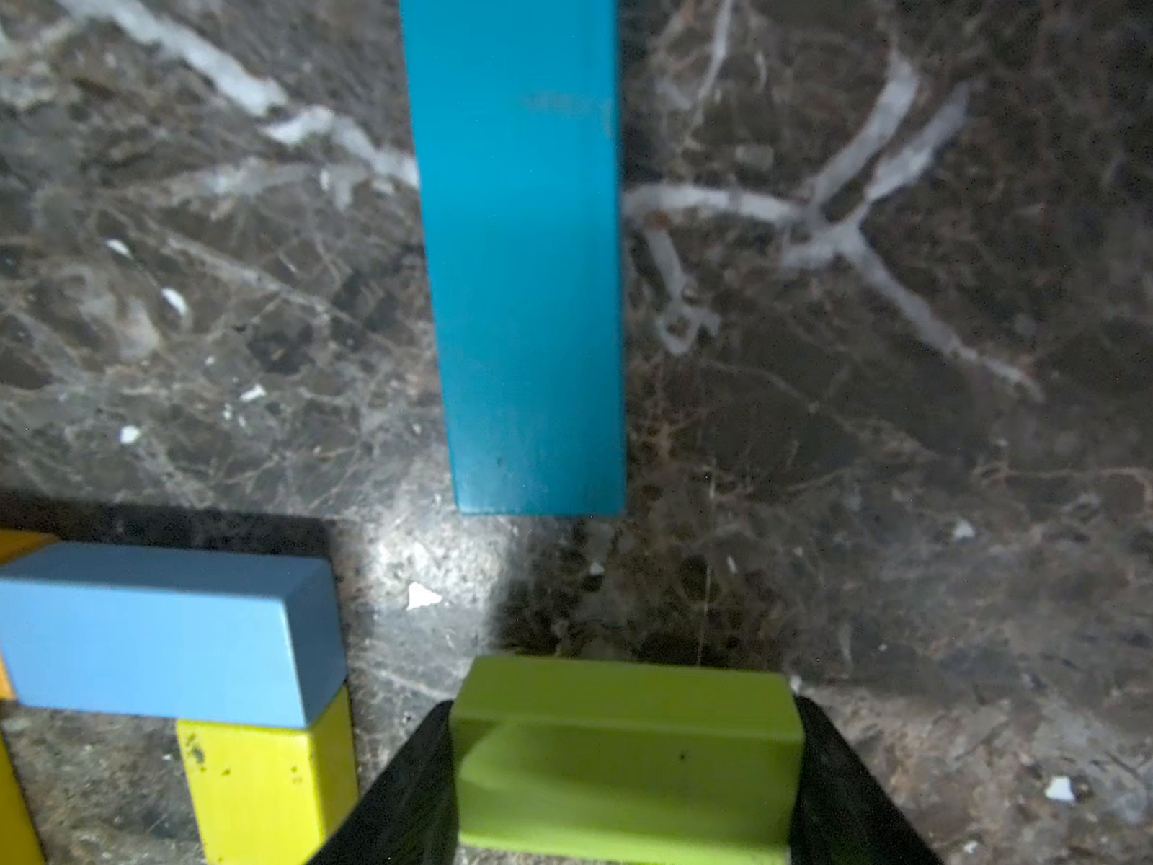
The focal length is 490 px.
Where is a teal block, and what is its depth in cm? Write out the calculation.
Location: (522, 254)
Opposite edges: (427, 258), (621, 256)
Size in the image = √((621 − 427)² + (258 − 256)²) = 194 px
True size ≈ 2.9 cm
Depth = focal length × true size / size in the image = 490 × 2.9 / 194 = 7.3 cm
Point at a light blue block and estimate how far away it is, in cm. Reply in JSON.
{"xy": [156, 630], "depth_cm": 9.3}
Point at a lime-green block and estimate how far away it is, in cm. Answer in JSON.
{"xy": [624, 757], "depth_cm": 8.1}
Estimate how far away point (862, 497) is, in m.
0.09
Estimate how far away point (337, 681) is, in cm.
10.8
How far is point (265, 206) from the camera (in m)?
0.09
